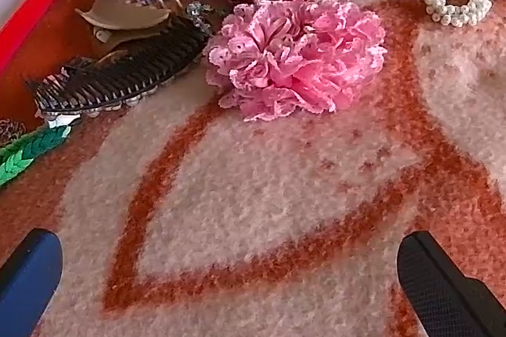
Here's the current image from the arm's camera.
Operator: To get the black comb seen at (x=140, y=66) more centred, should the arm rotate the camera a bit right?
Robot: no
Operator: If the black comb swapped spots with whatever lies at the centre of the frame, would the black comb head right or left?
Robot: right
